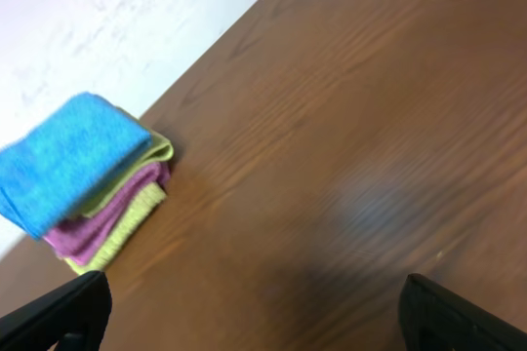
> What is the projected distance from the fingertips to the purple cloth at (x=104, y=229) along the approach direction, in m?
about 0.232 meters
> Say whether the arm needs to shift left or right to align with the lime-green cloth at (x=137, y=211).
left
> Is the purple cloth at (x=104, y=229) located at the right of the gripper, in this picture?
no
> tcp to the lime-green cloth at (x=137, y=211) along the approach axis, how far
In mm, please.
about 253 millimeters
